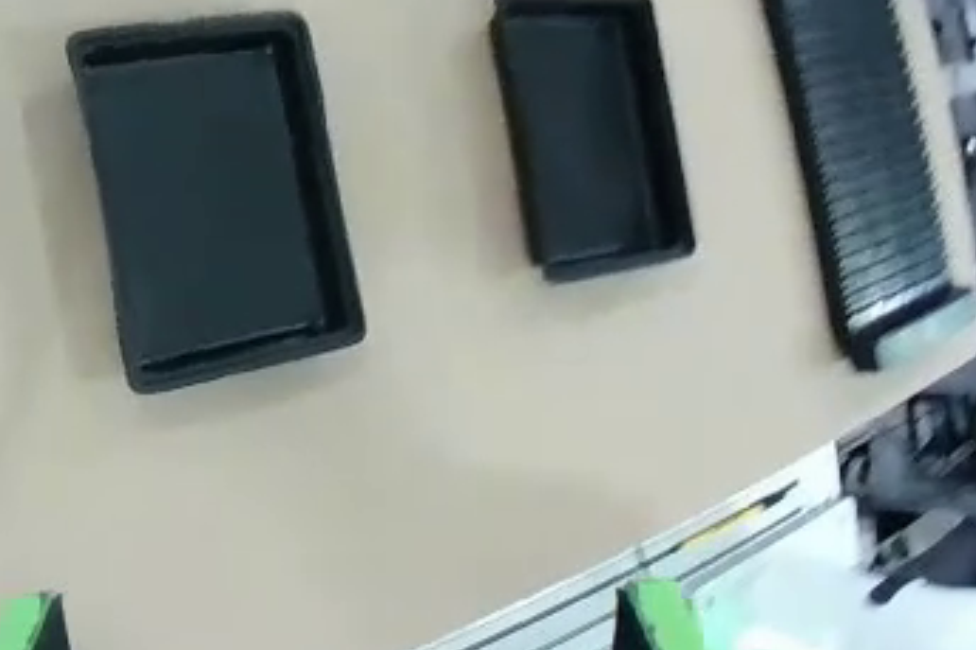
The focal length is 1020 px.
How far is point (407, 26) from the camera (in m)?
0.627
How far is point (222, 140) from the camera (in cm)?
57.0
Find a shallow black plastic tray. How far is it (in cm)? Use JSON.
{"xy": [231, 254], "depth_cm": 57.1}
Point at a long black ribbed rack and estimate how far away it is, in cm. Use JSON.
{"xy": [897, 307], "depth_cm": 80.6}
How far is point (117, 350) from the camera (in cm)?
54.1
